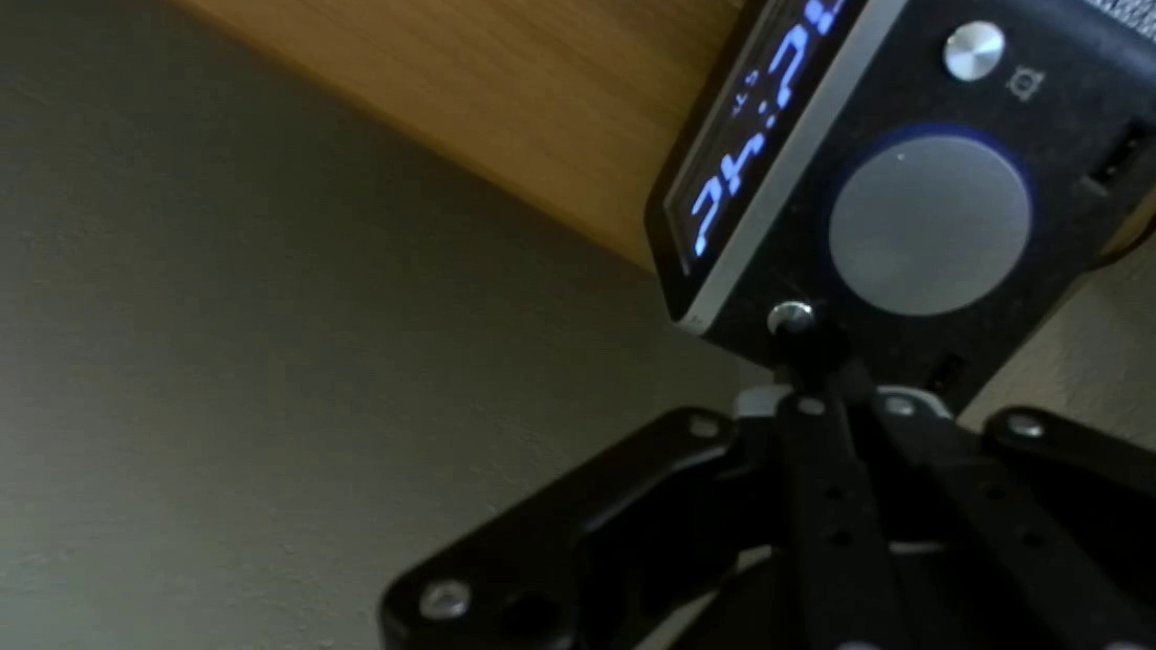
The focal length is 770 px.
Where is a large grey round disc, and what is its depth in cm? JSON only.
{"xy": [932, 226], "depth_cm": 15.4}
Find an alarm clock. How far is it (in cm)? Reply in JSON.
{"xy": [806, 211], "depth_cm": 15.8}
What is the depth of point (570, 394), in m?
0.54
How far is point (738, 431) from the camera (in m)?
0.12
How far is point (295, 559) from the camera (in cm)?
36.1
